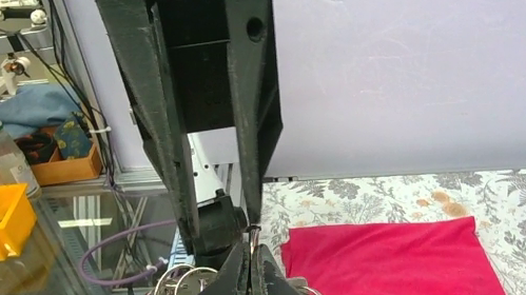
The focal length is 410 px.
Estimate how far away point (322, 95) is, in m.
0.786
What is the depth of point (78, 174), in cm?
86.2
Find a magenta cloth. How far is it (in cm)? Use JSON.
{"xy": [402, 274], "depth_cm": 59.7}
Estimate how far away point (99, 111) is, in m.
0.798
